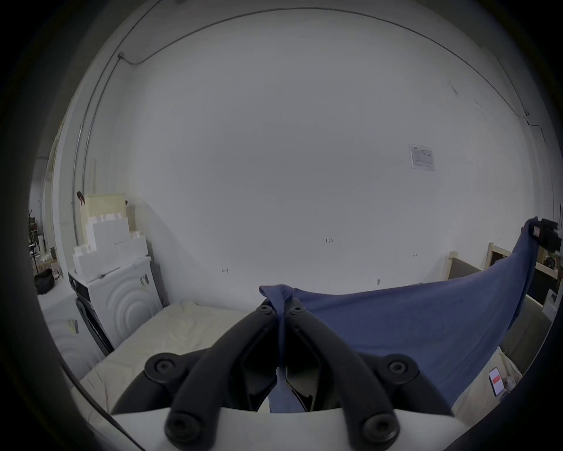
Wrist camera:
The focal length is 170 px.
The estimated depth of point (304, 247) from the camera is 36.4 inches.
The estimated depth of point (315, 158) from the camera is 33.4 inches.
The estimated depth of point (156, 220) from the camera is 40.4 inches.
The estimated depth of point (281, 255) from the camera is 37.2 inches.
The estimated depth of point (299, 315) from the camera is 3.3 inches.
